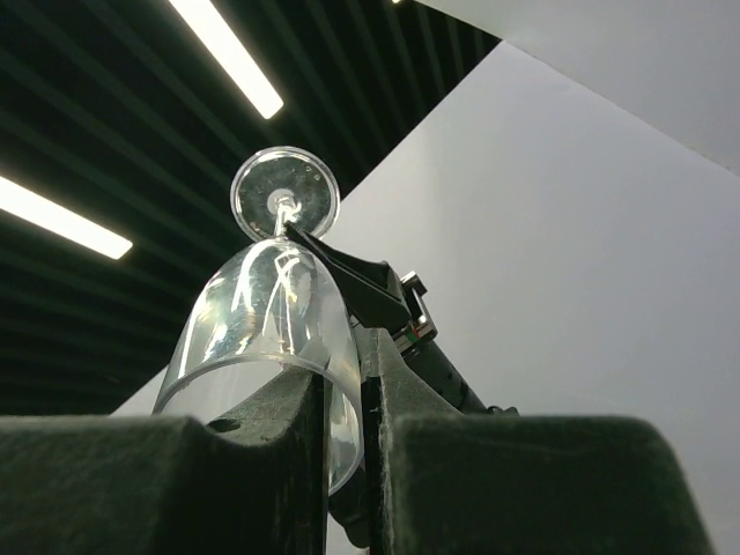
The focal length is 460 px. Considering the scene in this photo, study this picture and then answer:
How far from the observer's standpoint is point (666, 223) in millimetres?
613

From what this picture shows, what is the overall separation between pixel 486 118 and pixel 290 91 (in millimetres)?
1380

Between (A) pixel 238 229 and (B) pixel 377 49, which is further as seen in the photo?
(A) pixel 238 229

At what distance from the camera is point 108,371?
2353mm

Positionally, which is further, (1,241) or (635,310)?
(1,241)

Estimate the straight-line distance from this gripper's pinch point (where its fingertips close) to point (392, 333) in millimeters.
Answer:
97

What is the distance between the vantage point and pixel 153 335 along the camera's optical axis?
2397 millimetres

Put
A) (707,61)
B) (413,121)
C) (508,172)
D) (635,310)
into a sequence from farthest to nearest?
(413,121) → (508,172) → (635,310) → (707,61)

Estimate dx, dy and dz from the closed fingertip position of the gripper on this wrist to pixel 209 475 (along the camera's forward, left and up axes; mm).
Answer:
(-107, 8, 0)

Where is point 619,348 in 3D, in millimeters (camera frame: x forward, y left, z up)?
(587, -321, -90)

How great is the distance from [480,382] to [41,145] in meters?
1.582

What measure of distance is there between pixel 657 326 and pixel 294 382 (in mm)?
618

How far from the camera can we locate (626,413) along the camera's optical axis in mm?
562

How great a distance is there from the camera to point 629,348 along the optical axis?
583 mm

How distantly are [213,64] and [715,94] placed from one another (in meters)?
1.570

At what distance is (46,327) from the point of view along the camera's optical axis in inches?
76.42

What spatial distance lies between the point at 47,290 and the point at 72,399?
79.3 cm

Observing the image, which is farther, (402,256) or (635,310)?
(402,256)

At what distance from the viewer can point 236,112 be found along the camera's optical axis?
181.8 cm

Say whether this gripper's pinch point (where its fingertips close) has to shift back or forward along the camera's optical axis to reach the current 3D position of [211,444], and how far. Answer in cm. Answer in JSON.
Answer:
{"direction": "back", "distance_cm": 10.9}

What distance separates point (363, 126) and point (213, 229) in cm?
91.2

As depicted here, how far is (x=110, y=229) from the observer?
69.43 inches

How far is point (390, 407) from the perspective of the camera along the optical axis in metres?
0.081

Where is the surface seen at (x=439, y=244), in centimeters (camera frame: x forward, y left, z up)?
(71.7, -10.7, 5.5)

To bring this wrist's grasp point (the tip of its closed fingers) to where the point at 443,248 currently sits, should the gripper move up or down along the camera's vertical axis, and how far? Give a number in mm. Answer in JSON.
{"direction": "up", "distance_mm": 68}

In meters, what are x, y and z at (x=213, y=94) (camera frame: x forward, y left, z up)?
(1.707, 0.599, 0.700)

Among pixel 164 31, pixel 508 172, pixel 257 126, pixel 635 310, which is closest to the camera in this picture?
pixel 635 310
